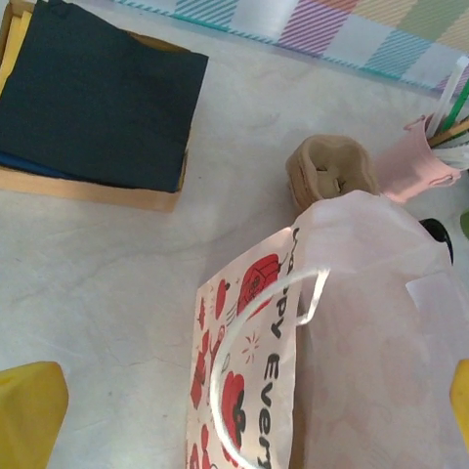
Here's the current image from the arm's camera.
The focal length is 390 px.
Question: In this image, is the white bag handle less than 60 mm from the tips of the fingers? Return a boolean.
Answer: False

